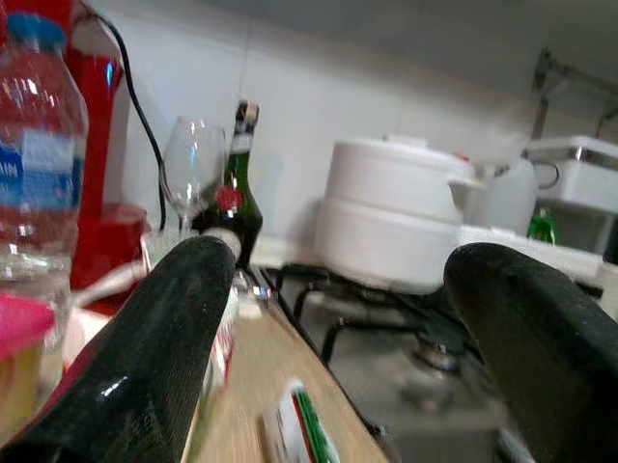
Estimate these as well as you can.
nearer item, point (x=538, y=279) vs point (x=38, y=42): Point (x=538, y=279)
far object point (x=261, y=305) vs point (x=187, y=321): Point (x=261, y=305)
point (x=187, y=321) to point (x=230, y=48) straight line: 593 millimetres
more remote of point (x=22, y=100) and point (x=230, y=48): Point (x=230, y=48)
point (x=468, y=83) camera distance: 742 millimetres
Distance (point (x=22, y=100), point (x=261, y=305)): 270 millimetres
